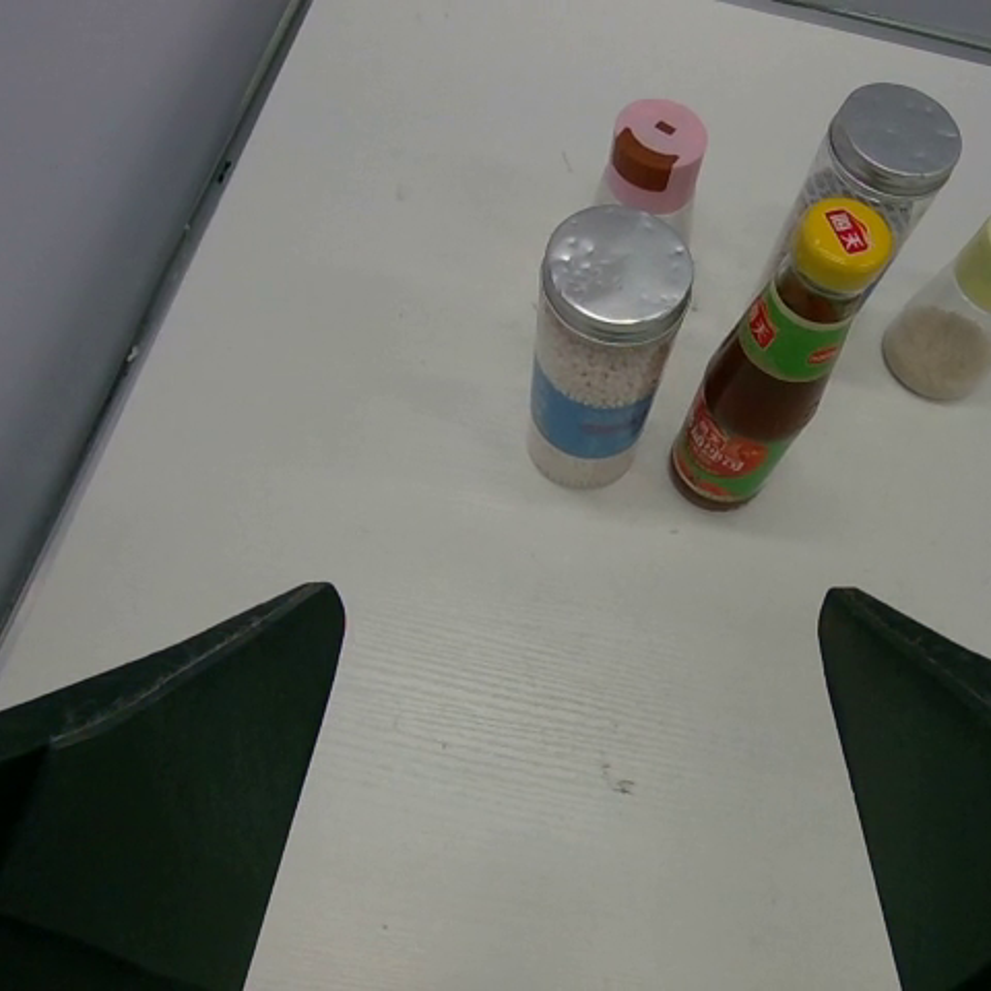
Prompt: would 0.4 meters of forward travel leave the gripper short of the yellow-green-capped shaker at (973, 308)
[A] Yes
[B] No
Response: [B]

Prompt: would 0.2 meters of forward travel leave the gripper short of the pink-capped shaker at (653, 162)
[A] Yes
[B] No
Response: [A]

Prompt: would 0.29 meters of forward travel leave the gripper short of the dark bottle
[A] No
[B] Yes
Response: [A]

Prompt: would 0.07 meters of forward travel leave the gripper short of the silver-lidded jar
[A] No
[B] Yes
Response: [B]

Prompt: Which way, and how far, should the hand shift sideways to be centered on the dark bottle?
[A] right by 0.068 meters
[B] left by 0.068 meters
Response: [A]

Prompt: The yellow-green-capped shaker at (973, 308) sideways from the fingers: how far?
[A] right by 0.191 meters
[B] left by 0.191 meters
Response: [A]

